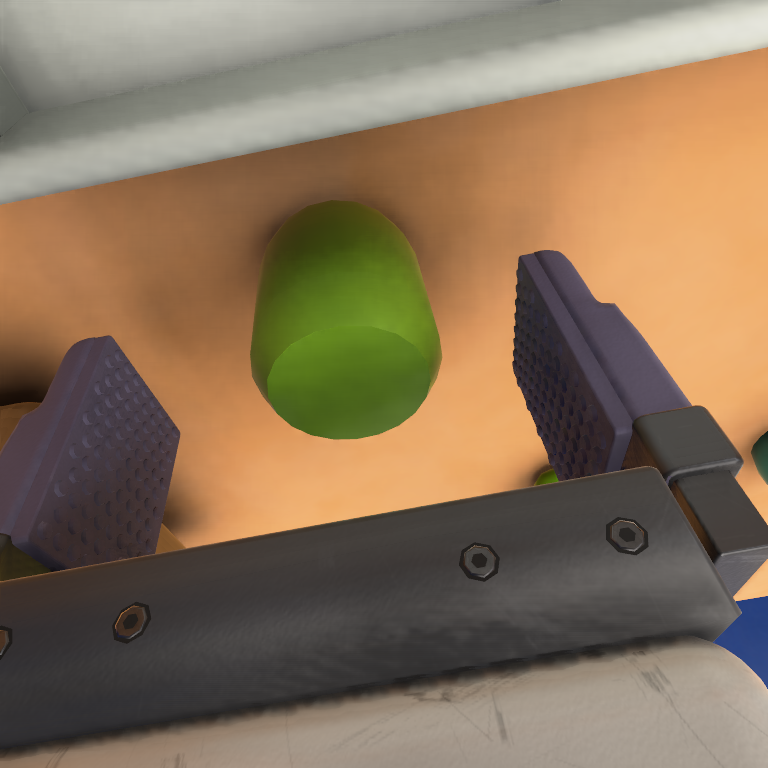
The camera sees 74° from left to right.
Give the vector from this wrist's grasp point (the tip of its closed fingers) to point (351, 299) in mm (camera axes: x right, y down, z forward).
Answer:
(7, -9, -29)

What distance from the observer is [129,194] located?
0.411 feet

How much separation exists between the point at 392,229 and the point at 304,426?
0.054 metres

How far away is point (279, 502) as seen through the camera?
23.1cm

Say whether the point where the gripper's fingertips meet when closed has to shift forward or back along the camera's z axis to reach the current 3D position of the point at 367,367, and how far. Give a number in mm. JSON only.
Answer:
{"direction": "back", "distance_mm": 22}

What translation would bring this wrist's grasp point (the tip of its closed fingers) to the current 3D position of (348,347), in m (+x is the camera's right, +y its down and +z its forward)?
(0.007, 0.000, -0.027)

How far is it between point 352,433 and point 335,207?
5.6 cm

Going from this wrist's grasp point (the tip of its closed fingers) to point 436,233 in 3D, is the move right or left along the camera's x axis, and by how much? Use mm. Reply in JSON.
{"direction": "right", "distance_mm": 28}

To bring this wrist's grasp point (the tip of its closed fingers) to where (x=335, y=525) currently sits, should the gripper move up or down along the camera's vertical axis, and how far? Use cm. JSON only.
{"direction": "down", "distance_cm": 2.7}

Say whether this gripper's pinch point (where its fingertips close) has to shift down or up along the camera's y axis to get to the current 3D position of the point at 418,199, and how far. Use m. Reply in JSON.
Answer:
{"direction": "up", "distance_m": 0.041}

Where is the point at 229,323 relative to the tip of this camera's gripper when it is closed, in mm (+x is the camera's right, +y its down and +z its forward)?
(-34, -11, 26)

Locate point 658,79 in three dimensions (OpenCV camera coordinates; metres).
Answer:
(0.065, -0.072, 0.120)

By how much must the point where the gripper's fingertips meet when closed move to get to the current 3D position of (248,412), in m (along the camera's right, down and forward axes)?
(-0.036, 0.018, 0.056)

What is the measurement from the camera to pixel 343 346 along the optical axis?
103mm

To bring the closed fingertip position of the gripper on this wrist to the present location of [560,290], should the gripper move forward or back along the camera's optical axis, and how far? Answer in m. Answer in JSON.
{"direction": "back", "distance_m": 0.027}

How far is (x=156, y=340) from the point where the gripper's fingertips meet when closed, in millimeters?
64

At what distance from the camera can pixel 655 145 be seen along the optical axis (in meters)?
0.131

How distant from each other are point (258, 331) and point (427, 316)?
0.036 metres

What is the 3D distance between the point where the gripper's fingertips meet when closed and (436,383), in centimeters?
6.5

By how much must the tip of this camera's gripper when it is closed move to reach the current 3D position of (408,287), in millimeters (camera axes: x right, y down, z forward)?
(19, -13, -19)
